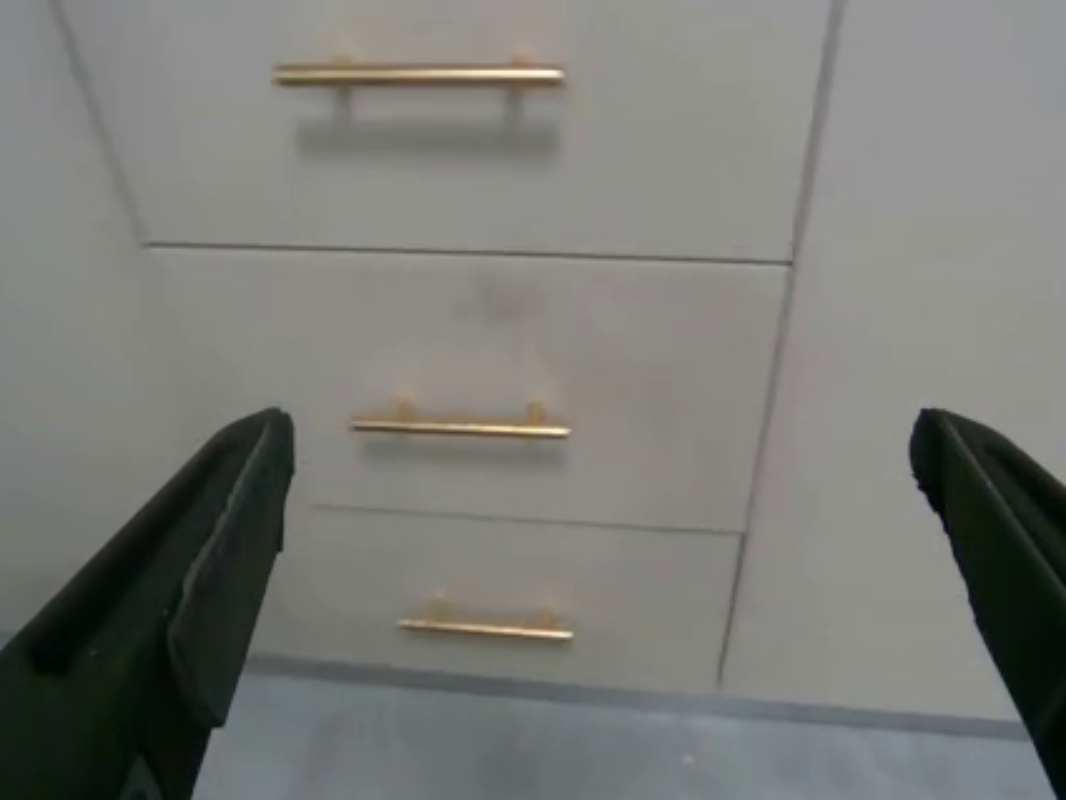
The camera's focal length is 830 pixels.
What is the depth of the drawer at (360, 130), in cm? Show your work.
Real span ~ 39.8 cm
Opposite edges: (106, 130), (808, 130)
Span in the image = 808 - 106 = 702 px
Depth = focal length * real span / span in the image = 830 * 39.8 / 702 = 47.1 cm
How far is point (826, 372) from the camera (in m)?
0.534
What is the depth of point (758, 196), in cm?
45.9
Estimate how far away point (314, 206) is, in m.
0.494
